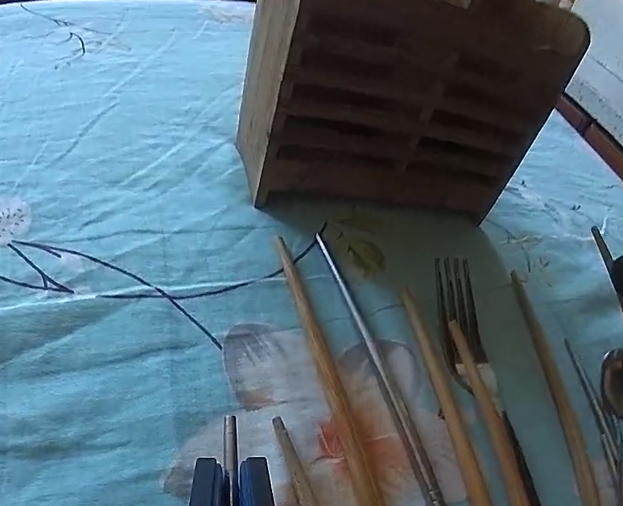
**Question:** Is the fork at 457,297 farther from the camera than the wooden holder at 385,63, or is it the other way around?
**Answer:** fork

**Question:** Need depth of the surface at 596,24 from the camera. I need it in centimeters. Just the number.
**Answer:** 77.7

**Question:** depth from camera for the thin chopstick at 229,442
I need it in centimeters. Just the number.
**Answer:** 14.1

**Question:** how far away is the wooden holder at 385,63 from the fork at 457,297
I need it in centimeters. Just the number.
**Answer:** 11.1

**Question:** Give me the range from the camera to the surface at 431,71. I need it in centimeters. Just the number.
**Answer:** 20.3

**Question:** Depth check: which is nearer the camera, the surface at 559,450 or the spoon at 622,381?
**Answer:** surface at 559,450

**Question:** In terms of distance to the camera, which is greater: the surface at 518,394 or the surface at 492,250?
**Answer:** surface at 492,250

